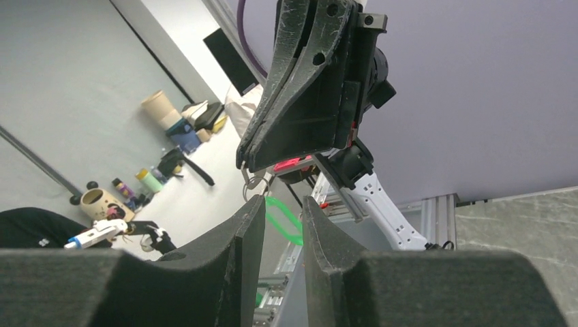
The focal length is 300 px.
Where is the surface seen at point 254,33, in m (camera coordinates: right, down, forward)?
(-0.100, -0.323, 0.741)

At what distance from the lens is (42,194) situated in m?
2.089

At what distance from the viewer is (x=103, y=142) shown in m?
2.497

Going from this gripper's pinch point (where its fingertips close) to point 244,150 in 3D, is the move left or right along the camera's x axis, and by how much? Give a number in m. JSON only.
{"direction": "left", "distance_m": 0.023}

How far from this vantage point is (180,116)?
2929 mm

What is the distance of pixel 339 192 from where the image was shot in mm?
959

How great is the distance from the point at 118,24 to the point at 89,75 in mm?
698

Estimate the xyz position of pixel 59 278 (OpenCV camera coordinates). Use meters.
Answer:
(-0.025, 0.012, 0.031)

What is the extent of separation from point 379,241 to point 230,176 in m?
2.402

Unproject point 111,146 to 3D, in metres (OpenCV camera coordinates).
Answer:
(-1.577, -0.138, 2.530)

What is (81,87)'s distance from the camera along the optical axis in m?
2.484

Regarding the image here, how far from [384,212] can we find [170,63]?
318.7 centimetres

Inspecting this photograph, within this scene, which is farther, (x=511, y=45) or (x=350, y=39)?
(x=511, y=45)

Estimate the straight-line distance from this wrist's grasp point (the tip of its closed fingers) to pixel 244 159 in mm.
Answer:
37

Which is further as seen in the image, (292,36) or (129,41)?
(129,41)

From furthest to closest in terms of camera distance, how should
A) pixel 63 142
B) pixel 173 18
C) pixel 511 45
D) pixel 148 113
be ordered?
1. pixel 173 18
2. pixel 148 113
3. pixel 63 142
4. pixel 511 45

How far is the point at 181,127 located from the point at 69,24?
1.253 m

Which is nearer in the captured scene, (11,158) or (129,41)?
(11,158)

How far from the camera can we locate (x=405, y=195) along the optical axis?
91.4 centimetres

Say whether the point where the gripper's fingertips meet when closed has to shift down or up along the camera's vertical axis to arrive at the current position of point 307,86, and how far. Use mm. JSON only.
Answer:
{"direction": "up", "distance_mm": 66}

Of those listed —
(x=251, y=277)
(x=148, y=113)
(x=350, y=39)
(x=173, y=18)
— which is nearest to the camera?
(x=251, y=277)

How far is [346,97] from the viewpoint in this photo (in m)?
0.213

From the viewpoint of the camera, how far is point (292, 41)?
197 millimetres

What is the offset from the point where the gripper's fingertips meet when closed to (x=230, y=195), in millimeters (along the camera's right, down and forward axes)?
(-650, 325, 2869)

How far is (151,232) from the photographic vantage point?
1.060 m

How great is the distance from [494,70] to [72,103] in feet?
9.423

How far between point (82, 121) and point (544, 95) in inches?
114.32
